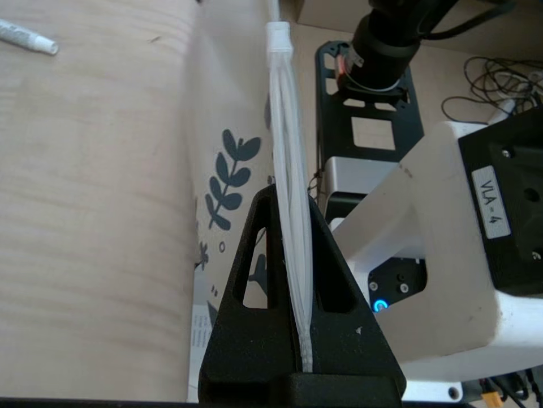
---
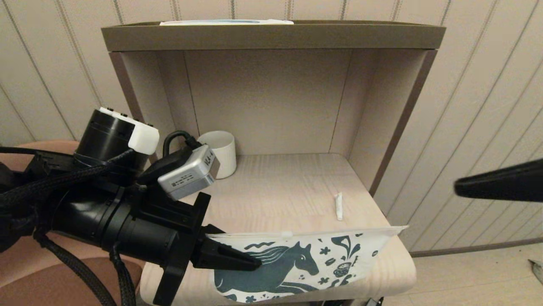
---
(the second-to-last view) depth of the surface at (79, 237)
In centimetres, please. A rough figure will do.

around 22 centimetres

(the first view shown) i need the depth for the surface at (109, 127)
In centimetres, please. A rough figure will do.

around 26 centimetres

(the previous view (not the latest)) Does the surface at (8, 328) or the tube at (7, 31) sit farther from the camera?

the tube at (7, 31)

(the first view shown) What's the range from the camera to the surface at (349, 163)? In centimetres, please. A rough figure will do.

around 48 centimetres

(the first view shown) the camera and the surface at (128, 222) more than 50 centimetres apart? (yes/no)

no

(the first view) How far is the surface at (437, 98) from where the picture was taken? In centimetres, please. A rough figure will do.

around 147 centimetres

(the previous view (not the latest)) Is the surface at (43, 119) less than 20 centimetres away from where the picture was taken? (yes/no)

no

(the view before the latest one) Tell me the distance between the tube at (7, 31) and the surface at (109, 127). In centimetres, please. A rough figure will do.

around 12 centimetres

